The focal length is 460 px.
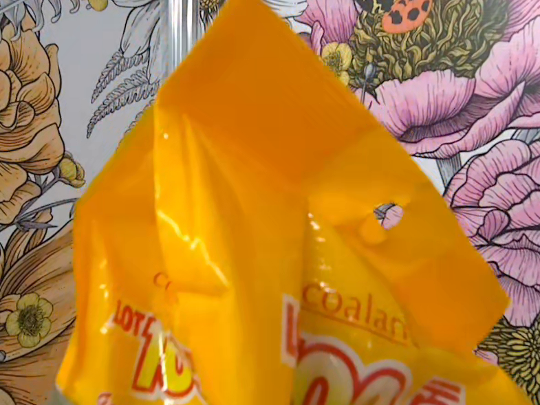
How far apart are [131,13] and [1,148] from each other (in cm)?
24.5

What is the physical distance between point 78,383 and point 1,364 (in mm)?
559

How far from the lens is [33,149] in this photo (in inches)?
21.67

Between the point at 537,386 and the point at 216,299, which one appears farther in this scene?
the point at 537,386

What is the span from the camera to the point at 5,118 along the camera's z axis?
20.54 inches

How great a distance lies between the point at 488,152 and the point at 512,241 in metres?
0.08

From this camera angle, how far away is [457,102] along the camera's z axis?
454mm

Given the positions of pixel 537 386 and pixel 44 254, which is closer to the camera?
pixel 537 386

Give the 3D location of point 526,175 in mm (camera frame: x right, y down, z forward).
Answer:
(224, -22, 422)

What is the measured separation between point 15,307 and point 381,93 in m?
0.50

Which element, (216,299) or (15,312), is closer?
(216,299)

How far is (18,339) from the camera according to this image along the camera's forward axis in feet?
1.87

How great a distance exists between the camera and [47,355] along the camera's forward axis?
0.60 m

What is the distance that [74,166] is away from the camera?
59.3 cm

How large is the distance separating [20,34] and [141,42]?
0.17 metres

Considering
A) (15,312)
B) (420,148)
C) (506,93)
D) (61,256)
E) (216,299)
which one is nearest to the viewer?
(216,299)

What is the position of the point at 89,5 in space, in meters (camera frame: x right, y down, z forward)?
(-0.237, -0.239, 0.580)

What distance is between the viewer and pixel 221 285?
88mm

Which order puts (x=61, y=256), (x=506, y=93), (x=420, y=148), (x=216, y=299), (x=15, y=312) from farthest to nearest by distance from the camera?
(x=61, y=256)
(x=15, y=312)
(x=420, y=148)
(x=506, y=93)
(x=216, y=299)

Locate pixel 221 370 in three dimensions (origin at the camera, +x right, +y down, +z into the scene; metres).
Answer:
(-0.009, 0.028, 0.084)

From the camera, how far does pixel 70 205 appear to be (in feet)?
1.96

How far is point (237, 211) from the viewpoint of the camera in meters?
0.10

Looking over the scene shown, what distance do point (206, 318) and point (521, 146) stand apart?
0.41 metres
